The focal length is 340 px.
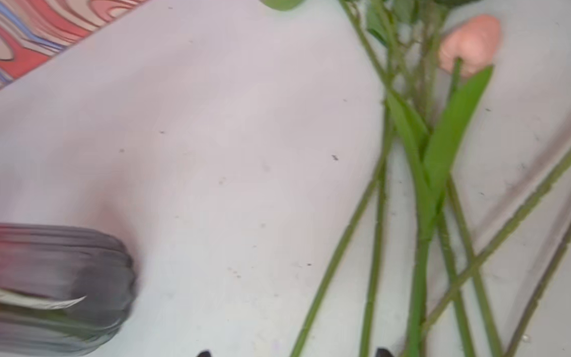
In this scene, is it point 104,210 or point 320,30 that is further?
point 104,210

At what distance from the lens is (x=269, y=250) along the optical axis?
0.275 meters

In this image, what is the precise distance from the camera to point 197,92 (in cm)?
37.4

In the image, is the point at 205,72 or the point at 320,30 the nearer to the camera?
the point at 320,30

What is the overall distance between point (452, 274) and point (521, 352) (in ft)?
0.163

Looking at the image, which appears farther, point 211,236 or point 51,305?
point 211,236

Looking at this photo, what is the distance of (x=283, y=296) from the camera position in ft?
0.844

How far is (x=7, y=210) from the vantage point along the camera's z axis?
451 millimetres

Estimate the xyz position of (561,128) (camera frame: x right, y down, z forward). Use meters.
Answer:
(0.178, -0.031, 0.218)

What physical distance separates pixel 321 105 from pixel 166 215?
178 mm

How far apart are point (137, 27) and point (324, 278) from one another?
41.8 cm

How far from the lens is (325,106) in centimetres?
29.8

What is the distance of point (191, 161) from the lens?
0.343 m

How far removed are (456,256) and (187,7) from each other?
409mm

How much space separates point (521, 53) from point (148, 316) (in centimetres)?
35.8

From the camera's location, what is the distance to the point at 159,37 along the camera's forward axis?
1.443 ft

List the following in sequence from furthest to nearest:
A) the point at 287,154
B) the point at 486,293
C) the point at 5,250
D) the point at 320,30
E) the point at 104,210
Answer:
the point at 104,210 > the point at 320,30 > the point at 287,154 > the point at 5,250 > the point at 486,293

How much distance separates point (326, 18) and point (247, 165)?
0.515ft

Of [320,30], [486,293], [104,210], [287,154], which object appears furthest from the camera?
[104,210]

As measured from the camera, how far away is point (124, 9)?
1.745ft

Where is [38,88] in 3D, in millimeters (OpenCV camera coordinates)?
(-385, -132, 530)

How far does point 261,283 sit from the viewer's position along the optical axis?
268mm

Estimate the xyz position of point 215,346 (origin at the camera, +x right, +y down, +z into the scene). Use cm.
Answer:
(-5.5, 12.3, 26.8)
